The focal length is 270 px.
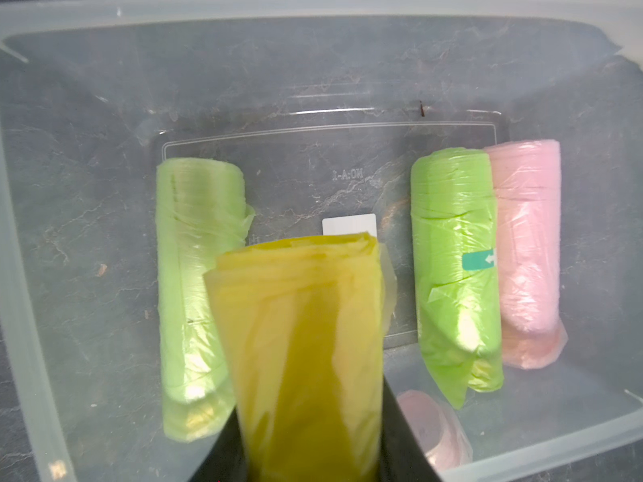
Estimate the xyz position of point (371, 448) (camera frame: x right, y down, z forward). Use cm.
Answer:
(1.2, 4.7, 6.7)

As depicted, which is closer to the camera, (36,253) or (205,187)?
(205,187)

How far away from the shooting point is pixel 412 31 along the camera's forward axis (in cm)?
19.0

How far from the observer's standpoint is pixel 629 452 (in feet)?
0.94

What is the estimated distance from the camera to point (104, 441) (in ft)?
0.62

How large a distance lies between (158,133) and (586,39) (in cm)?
33.1

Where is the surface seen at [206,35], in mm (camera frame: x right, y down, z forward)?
(-74, -124, 167)

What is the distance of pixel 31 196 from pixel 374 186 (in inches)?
8.82

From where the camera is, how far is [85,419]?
7.33 inches

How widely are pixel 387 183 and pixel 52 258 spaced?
0.23m

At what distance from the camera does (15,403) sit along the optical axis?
0.579ft

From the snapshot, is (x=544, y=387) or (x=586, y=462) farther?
(x=586, y=462)

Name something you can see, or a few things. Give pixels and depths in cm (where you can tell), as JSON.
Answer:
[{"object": "pale green roll", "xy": [191, 291], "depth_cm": 13.8}, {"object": "brighter green roll", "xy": [455, 271], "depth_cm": 16.8}, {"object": "white sticker", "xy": [348, 221], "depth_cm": 19.9}, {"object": "pink roll", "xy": [525, 250], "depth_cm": 18.0}, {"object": "yellow roll", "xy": [300, 334]}]

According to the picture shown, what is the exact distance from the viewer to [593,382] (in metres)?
0.27

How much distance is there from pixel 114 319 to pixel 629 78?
43.8 cm

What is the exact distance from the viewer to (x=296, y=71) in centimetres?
18.0

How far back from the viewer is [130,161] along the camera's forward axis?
0.17 metres

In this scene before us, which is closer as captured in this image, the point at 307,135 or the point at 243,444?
the point at 243,444
